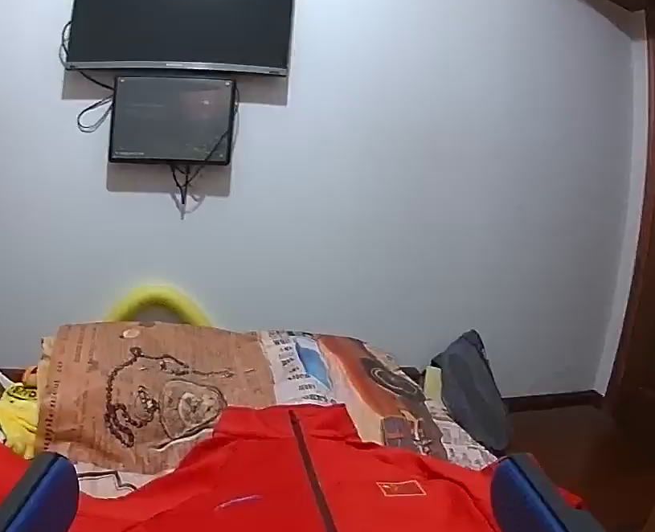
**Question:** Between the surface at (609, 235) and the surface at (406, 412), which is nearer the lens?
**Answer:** The surface at (406, 412)

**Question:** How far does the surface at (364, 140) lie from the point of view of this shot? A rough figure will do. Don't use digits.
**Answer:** One hundred sixty-five centimetres

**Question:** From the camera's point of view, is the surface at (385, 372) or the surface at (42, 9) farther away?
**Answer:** The surface at (42, 9)

